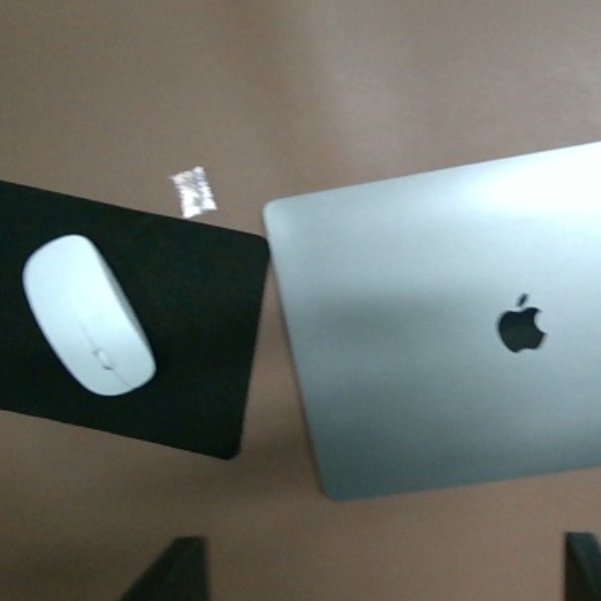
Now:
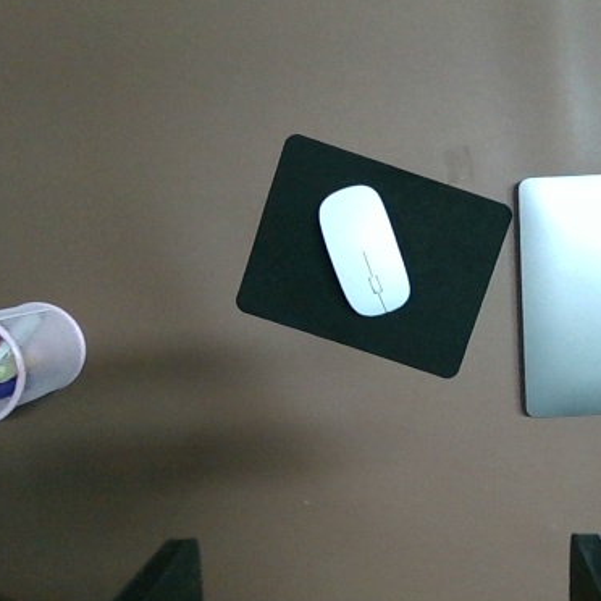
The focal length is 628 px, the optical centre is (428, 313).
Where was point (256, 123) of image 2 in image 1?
out of view
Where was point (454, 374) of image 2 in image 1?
[235, 454]
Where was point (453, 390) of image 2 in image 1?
[238, 472]
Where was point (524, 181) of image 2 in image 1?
[269, 205]
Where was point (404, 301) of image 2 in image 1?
[151, 372]
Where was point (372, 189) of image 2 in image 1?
[86, 239]
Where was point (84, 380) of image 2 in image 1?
out of view
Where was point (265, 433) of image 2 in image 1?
[26, 542]
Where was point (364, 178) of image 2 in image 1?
[79, 225]
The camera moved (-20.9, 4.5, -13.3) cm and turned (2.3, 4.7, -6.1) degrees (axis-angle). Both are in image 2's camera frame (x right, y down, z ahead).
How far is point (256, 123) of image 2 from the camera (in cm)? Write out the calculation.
Match in image 1: out of view, so can't triangulate
Estimated depth: about 53.4 cm
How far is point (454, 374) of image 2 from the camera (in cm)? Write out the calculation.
Match in image 1: (235, 454)
Lens distortion: small
Corrected for the turn = (235, 454) rotated by (-2.3, -4.7, 6.1) degrees = (159, 460)
Disparity in x = 159 - 454 = -295 px
Pixels from centre = 159 - 428 = -269 px
Depth = (focal length * move right - pixels from centre * move ahead) / disparity = (628 * (-20.9) - (-269) * (-13.3)) / (-295) = (-13125.2 - 3577.7) / (-295) = -16702.9 / (-295) = 56.6 cm
